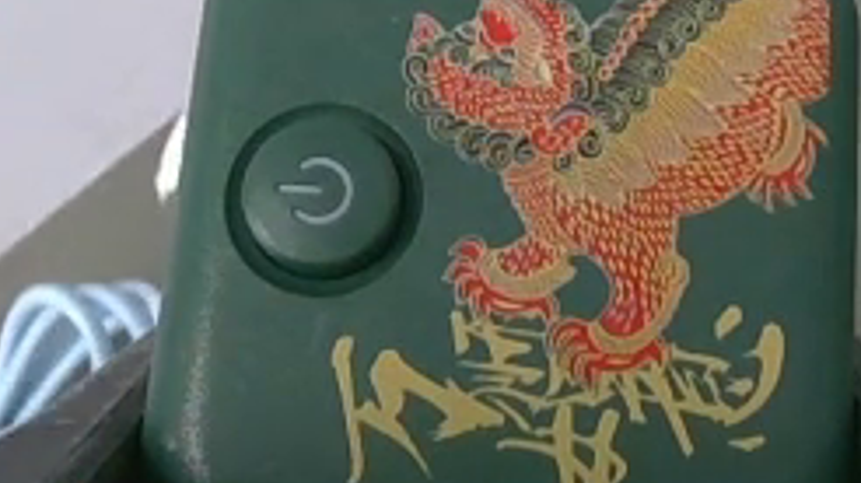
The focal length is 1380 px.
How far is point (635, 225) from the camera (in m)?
0.11
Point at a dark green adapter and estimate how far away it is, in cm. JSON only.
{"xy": [512, 316], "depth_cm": 10.5}
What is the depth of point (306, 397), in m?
0.10
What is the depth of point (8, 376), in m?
0.46
